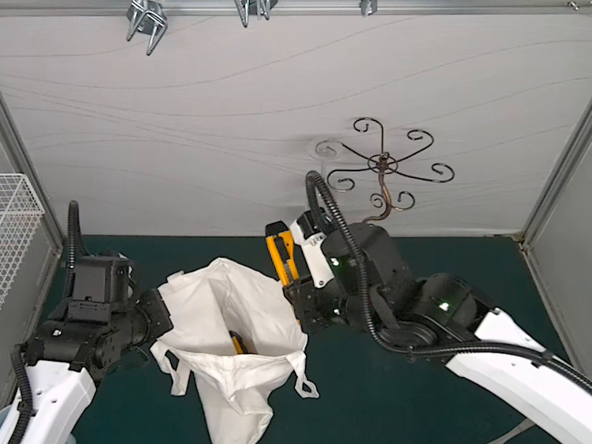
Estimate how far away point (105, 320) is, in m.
0.584
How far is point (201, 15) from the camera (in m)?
0.868
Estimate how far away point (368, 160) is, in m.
0.930
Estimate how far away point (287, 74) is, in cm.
95.5
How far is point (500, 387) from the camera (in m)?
0.455
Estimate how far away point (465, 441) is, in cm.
90.4
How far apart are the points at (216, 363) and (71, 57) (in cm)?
64.3
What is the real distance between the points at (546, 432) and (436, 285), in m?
0.171
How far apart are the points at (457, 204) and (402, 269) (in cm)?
77.5
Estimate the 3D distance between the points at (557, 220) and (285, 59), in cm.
75.5
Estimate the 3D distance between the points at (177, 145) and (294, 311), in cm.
62.1
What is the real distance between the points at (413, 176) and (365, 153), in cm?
10.2
